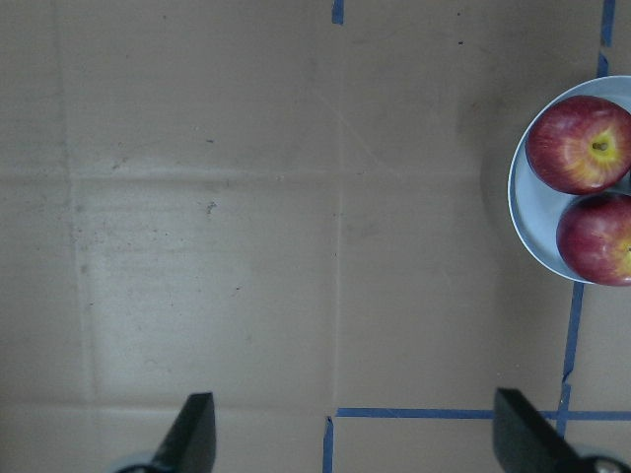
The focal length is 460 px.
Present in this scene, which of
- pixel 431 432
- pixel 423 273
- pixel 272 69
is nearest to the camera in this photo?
pixel 272 69

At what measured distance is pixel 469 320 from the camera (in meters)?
0.44

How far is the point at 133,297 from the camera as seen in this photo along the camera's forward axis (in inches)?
17.21

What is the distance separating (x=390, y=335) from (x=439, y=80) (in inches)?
9.39

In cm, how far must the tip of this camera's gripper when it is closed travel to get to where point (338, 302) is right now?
27.6

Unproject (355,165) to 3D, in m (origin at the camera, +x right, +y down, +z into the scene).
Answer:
(0.035, -0.066, 0.414)

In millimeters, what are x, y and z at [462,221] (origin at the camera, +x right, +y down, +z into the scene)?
(134, -15, 421)

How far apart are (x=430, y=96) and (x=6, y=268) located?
42.5 cm

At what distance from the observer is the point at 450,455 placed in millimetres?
463

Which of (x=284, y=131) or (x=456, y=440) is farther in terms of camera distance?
(x=456, y=440)

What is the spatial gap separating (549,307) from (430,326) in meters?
0.11

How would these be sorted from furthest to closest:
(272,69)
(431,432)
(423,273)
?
1. (431,432)
2. (423,273)
3. (272,69)

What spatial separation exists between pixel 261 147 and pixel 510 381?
1.079ft

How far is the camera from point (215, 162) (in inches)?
16.35

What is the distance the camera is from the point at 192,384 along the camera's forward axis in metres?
0.45

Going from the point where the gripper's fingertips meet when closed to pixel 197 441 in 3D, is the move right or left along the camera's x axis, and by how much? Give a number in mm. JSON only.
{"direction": "left", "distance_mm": 45}

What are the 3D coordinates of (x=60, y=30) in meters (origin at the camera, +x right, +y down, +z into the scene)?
(-0.224, -0.182, 0.398)

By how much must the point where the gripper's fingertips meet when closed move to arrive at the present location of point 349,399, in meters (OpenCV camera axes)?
(0.020, 0.102, 0.293)

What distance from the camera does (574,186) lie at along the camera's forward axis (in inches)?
13.91

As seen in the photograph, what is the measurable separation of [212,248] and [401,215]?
0.586 ft

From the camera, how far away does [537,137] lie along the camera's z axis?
14.12 inches

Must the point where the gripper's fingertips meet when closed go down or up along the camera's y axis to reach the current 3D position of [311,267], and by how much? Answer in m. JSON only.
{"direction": "up", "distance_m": 0.030}

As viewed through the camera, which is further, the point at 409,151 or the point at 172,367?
the point at 172,367

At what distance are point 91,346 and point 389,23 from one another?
40.9 cm

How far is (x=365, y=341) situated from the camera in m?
0.44

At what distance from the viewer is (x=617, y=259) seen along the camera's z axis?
353mm

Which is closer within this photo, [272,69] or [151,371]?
[272,69]
